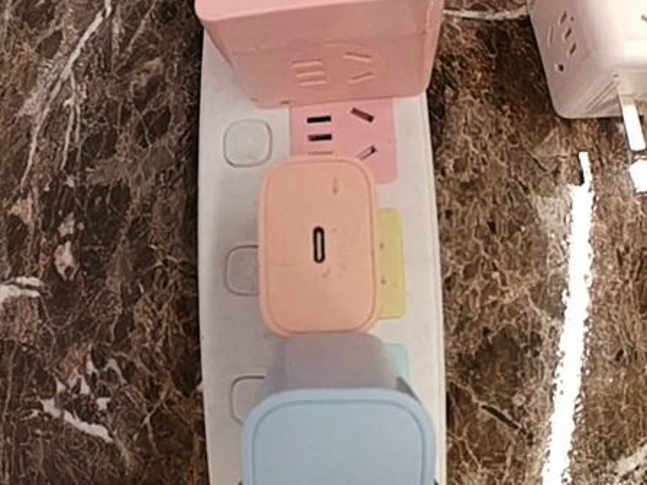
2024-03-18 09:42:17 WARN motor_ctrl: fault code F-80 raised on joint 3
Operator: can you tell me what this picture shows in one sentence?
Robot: a white power strip with pink, peach and light blue plugs in it sits on a dark brown marbled surface, with another white plug adapter off to the right.
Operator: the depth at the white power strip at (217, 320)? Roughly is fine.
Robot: I'd say 16 cm.
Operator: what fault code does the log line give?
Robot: the fault code is F-80.
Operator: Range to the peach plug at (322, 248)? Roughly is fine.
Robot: I'd say 11 cm.
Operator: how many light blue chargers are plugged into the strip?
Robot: there is one light blue charger.
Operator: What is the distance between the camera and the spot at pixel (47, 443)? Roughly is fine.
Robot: About 19 cm from the camera.
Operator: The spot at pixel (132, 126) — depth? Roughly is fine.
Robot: It's about 20 cm away.
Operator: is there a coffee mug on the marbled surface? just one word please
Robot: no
